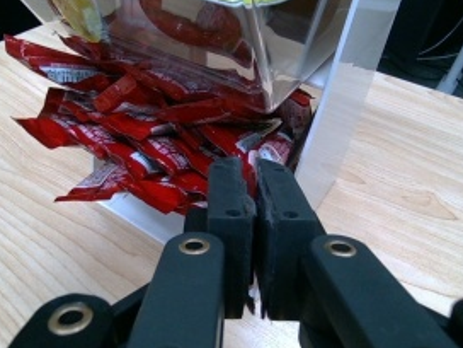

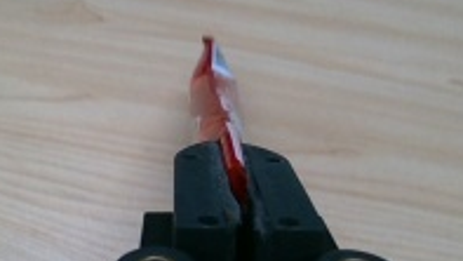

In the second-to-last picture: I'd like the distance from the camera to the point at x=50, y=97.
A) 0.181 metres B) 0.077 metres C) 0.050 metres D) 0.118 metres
A
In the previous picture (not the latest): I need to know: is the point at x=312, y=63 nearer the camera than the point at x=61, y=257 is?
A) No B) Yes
B
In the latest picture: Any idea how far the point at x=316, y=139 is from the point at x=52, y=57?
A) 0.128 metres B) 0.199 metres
A
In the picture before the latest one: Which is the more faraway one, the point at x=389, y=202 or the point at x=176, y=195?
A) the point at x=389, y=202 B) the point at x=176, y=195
A
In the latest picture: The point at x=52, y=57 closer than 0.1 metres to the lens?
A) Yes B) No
B
